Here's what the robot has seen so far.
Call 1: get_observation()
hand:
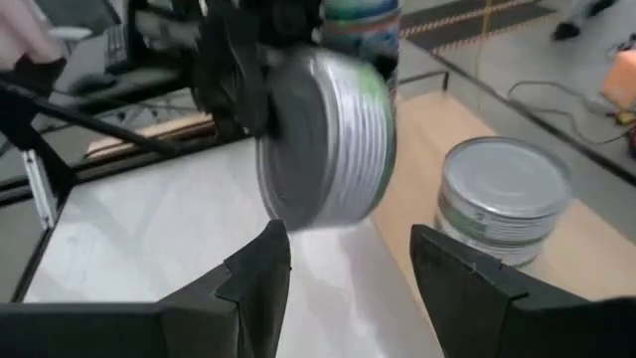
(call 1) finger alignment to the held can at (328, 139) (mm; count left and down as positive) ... [+8, -24]
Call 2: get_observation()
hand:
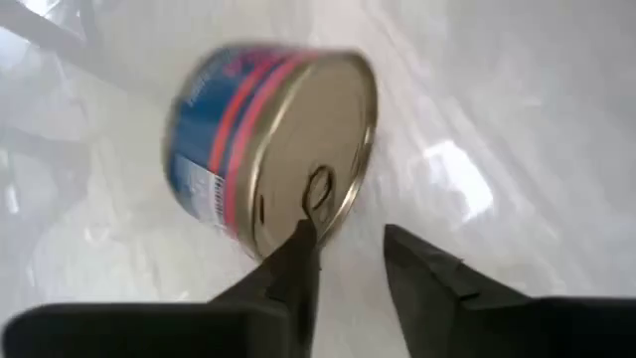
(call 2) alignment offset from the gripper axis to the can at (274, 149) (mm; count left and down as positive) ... [+25, -31]
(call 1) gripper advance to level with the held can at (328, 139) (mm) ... 38
